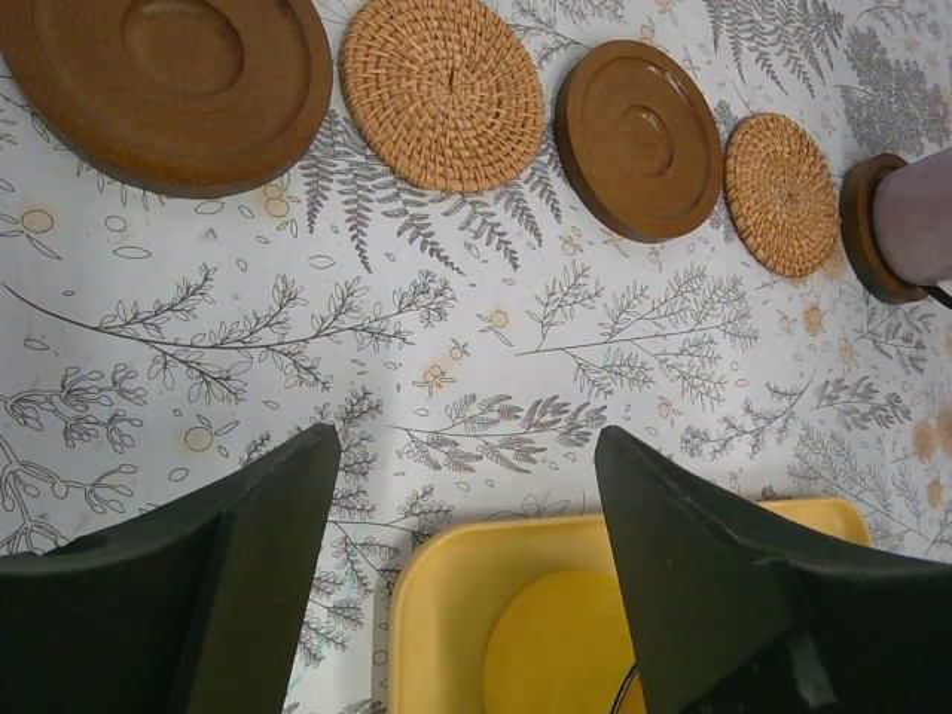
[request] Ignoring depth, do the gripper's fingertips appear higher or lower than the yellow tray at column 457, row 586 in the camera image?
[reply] higher
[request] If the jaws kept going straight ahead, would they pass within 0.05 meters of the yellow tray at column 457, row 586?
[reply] no
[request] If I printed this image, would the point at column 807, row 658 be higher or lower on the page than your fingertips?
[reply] lower
